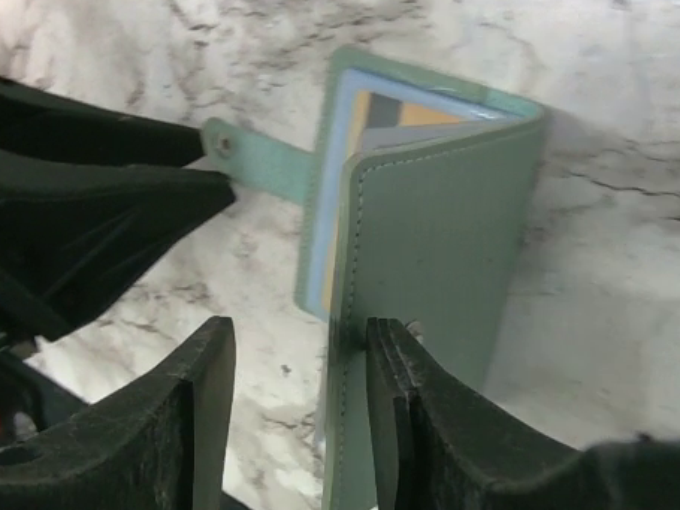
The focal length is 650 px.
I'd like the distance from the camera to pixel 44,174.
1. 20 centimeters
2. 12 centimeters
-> 1.
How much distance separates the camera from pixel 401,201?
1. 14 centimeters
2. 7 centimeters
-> 1.
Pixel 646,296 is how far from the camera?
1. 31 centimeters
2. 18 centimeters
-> 2.
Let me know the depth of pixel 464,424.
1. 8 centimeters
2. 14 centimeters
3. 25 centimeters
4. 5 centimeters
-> 1.
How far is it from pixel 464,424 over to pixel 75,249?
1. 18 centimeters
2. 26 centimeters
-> 1.
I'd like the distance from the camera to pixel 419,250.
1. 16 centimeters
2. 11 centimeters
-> 1.
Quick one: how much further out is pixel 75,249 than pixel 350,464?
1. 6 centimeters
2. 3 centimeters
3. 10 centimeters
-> 1.
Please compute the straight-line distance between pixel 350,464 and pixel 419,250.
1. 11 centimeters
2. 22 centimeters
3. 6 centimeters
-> 3.
